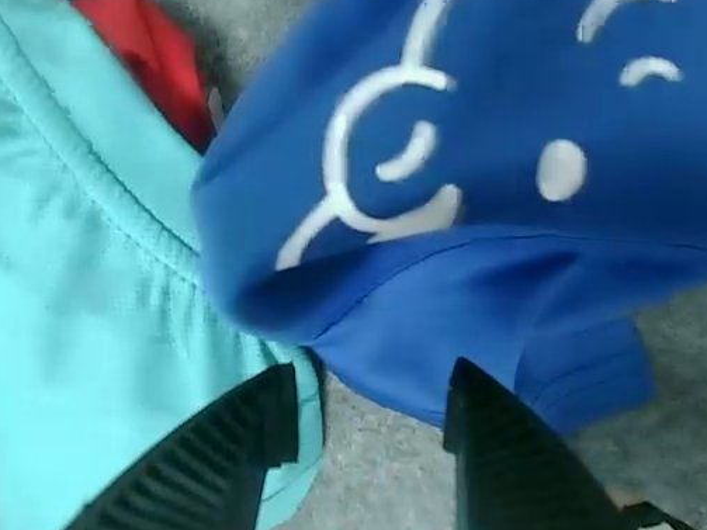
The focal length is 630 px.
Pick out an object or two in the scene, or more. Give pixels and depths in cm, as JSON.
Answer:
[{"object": "turquoise shirt", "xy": [13, 317], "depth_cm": 15.7}]

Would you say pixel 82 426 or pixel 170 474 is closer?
pixel 170 474

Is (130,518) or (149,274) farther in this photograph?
(149,274)

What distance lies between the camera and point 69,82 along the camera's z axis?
0.510 feet

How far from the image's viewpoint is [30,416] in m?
0.163

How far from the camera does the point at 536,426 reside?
0.359 ft

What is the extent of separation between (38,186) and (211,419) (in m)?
0.082

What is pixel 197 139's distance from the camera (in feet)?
0.567

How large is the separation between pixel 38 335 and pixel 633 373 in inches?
6.90

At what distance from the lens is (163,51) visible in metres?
0.171

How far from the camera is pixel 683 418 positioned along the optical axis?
0.683ft

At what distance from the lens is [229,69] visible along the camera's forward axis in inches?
7.73

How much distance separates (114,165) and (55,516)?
0.099 metres

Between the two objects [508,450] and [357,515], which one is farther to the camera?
[357,515]

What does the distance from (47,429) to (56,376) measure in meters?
0.016

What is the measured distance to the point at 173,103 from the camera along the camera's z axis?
169mm

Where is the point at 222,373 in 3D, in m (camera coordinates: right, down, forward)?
(-0.035, 0.029, 0.169)

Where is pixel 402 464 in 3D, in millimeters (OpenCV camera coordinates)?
(17, 69, 217)
